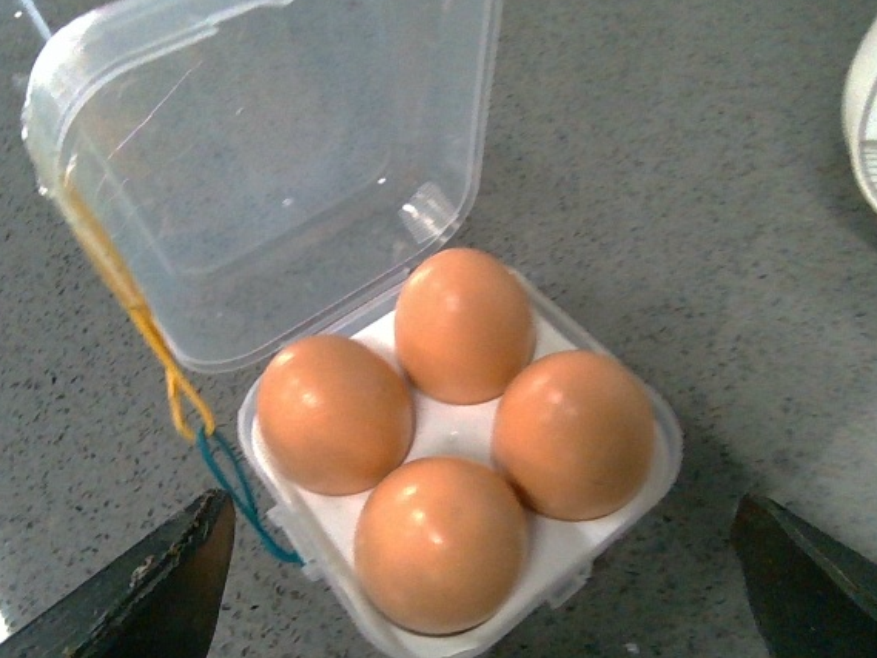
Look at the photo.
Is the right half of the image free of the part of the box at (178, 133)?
Yes
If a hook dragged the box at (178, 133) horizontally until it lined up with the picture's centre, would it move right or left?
Right
